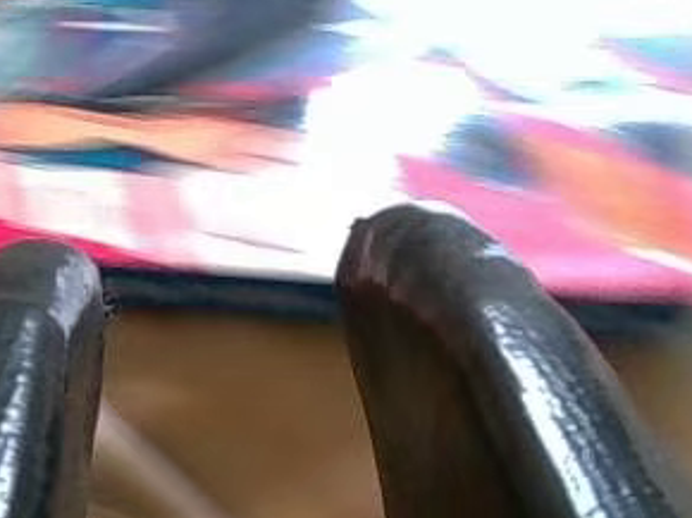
Would you say the point at (392, 91) is behind the point at (600, 364), depth-wise, from the camera's view? (Y/N) Y
Guess how far the point at (285, 20) is from the lens. 224 mm
Tell me how far into the scene the point at (612, 478) sits, measured from the camera. 60 mm
is the point at (34, 163) closer than 300 mm to the camera
(Y/N) Y
